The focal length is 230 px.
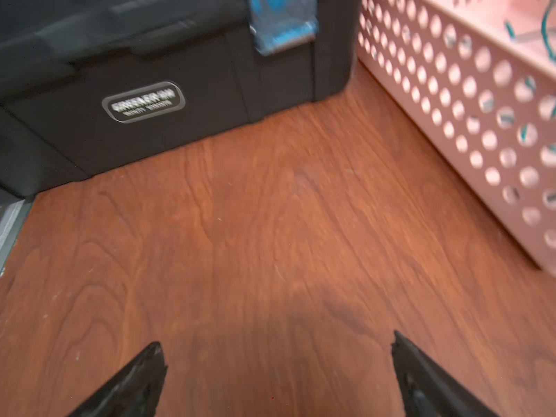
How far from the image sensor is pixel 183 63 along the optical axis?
17.4 cm

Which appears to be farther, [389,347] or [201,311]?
[201,311]

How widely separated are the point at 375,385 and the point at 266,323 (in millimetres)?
71

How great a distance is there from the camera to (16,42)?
0.141 metres

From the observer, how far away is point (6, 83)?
0.152 metres

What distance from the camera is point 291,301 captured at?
157 mm

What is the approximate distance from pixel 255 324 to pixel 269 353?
0.063ft

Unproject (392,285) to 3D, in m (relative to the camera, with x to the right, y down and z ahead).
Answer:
(0.075, 0.048, 0.152)

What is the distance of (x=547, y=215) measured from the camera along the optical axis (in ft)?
0.405

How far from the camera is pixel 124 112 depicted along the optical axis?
19.2cm

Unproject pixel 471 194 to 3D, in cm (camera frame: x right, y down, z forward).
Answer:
(14.5, -0.9, 17.2)

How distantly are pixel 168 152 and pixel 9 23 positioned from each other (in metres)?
0.125

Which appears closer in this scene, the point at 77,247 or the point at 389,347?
the point at 389,347

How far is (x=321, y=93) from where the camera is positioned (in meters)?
0.236

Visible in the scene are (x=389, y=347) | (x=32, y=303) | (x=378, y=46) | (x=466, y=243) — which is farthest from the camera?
(x=378, y=46)

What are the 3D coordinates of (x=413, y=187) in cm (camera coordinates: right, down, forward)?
(10.7, -1.5, 18.4)

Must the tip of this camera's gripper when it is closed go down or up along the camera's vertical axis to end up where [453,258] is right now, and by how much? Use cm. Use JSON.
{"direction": "up", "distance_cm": 2.1}

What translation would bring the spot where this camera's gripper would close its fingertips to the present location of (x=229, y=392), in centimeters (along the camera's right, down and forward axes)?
(-3.0, 5.0, 4.3)

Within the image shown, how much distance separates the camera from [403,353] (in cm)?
8.4

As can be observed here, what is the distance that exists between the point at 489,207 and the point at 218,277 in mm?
197

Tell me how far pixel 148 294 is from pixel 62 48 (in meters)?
0.159

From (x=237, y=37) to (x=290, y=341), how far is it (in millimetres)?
199

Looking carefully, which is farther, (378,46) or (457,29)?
(378,46)

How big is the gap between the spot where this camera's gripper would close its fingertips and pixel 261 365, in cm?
6.1

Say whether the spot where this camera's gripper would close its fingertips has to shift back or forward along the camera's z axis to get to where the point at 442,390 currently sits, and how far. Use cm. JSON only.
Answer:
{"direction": "back", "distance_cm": 3.0}

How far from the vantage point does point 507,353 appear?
0.408 ft

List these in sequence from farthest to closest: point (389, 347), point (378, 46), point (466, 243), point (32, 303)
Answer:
point (378, 46)
point (32, 303)
point (466, 243)
point (389, 347)
